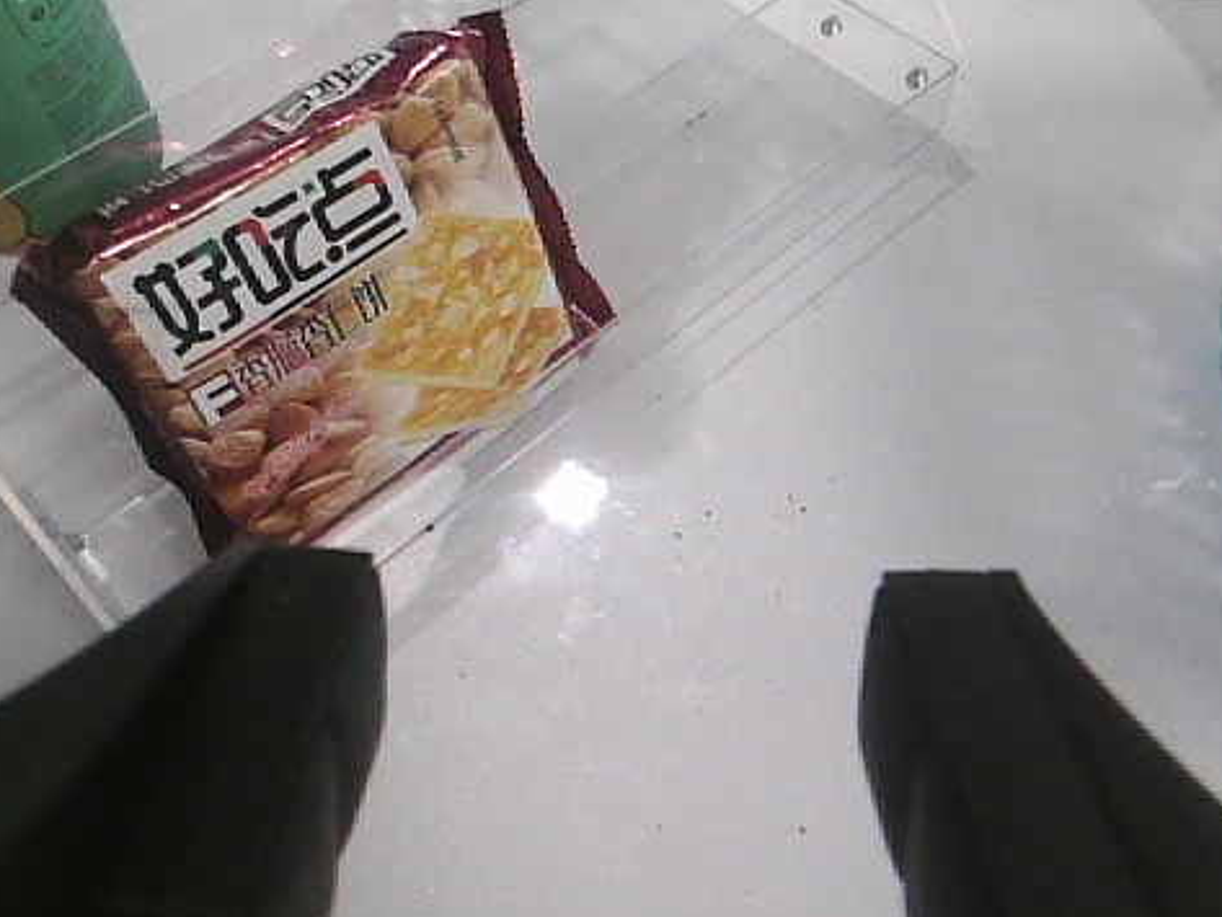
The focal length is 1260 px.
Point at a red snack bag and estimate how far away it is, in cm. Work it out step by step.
Location: (339, 293)
Opposite edges: (130, 418), (541, 175)
Size in the image = sqrt((541 - 130)^2 + (418 - 175)^2) = 477 px
True size ≈ 13.6 cm
Distance = focal length * true size / size in the image = 1260 * 13.6 / 477 = 35.9 cm
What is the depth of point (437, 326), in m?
0.374
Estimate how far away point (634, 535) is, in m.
0.398
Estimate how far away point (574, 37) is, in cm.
54.4
